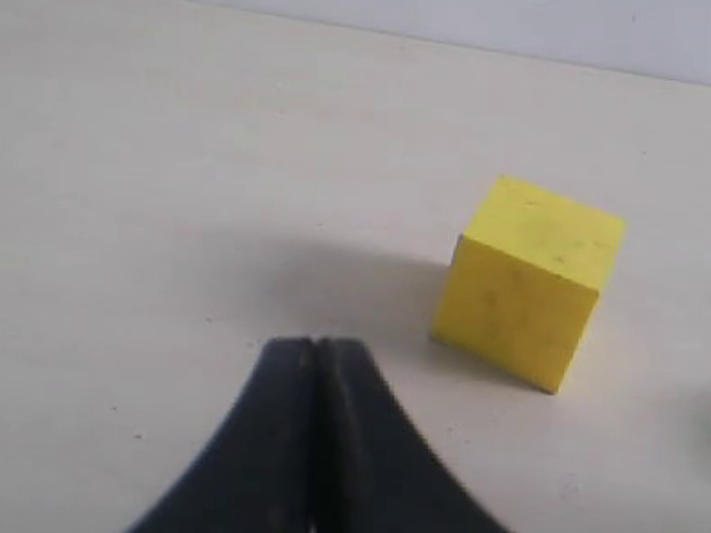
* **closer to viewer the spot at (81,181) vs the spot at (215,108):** spot at (81,181)
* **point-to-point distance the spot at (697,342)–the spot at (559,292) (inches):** 5
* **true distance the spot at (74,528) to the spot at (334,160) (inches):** 11
